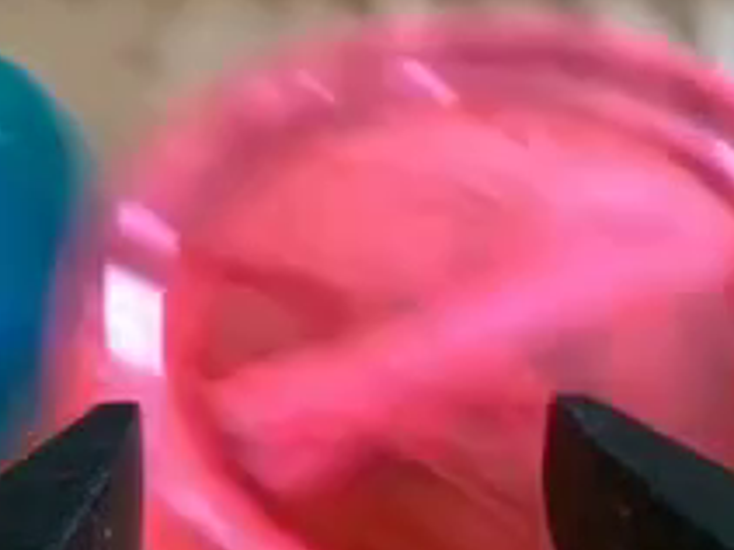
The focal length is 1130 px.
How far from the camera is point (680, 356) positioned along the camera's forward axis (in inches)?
8.00

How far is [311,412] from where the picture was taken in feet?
0.628

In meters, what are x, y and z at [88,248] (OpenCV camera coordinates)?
(-0.059, -0.006, 0.236)

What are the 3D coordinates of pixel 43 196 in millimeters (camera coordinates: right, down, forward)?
(-72, -17, 244)

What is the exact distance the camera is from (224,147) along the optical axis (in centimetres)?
22.9

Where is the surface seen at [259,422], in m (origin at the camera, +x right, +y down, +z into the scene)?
(-0.019, 0.025, 0.191)

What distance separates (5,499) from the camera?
0.260 feet

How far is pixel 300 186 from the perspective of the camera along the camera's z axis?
0.225 meters

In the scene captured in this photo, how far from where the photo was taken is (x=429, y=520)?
197 millimetres

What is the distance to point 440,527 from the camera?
7.74 inches

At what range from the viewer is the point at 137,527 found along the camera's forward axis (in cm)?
9.7

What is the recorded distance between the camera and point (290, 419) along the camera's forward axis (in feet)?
0.627
